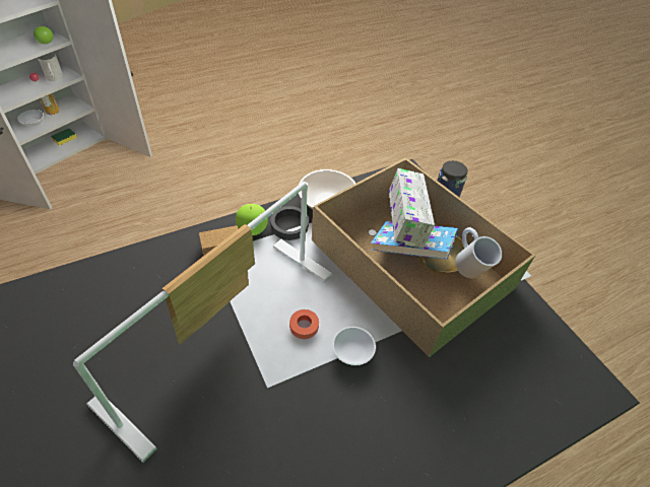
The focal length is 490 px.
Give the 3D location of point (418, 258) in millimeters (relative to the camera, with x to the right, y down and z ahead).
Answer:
(218, 34, 1142)

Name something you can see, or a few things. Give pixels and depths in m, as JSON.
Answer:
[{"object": "bowl", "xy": [353, 345], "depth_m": 1.026}, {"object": "mug", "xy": [482, 252], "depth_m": 1.122}, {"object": "box", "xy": [410, 209], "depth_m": 1.063}]

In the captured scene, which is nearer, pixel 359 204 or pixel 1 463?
pixel 1 463

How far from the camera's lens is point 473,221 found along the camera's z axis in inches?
45.70

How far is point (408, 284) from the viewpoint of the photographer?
1.139 metres

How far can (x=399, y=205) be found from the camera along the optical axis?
43.24 inches

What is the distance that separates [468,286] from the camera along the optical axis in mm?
1145

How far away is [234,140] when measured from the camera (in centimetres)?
273.8

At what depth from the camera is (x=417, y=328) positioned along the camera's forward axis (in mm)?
1005

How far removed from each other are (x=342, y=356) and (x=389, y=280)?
18.3 cm

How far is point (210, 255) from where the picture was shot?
838 mm

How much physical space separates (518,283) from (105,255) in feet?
3.166

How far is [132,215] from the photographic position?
2326 millimetres

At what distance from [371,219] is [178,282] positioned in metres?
0.604

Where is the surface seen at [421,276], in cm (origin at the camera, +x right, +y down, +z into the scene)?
(22.8, 7.8, 115.7)

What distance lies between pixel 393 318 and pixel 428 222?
0.219 m

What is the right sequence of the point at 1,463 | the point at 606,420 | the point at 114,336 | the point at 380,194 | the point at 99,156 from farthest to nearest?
the point at 99,156 → the point at 380,194 → the point at 606,420 → the point at 1,463 → the point at 114,336

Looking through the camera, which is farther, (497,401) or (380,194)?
(380,194)
